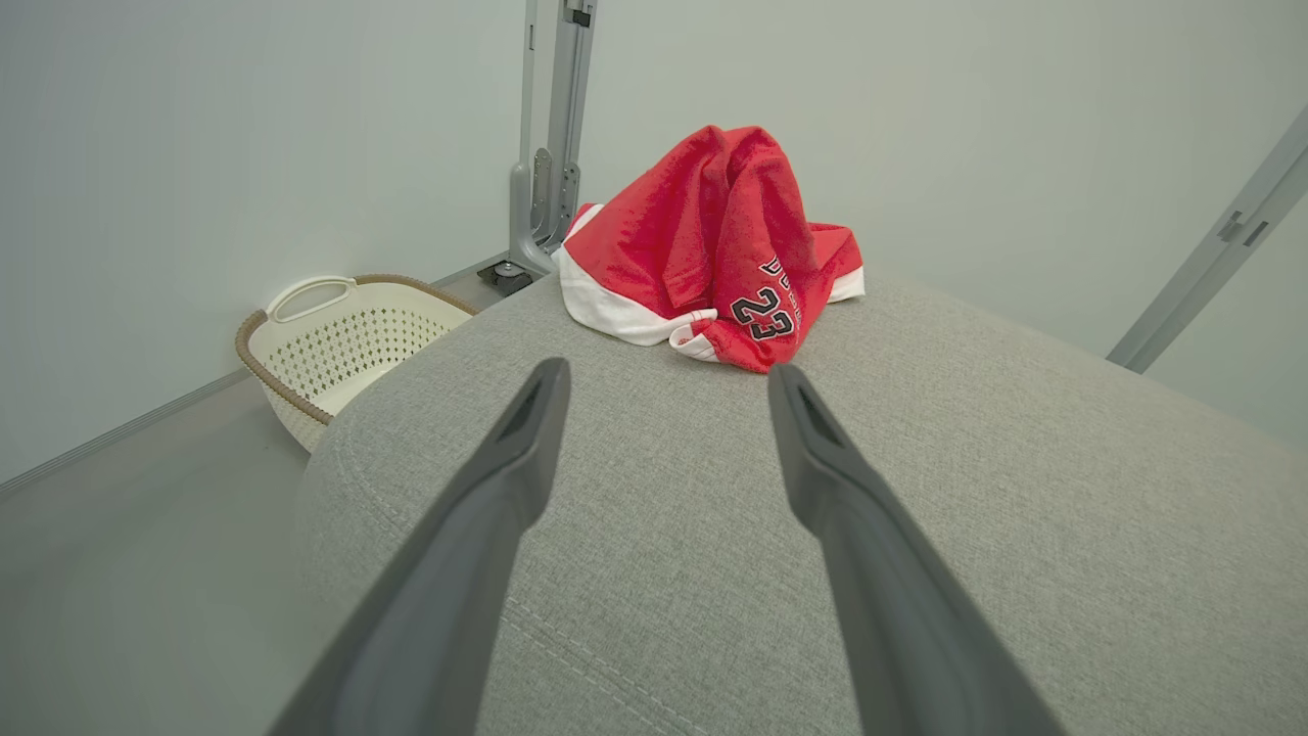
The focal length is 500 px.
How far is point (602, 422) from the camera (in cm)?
26.6
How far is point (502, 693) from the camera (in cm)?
19.5
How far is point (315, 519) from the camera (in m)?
0.239
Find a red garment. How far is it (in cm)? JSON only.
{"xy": [714, 245], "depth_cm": 31.9}
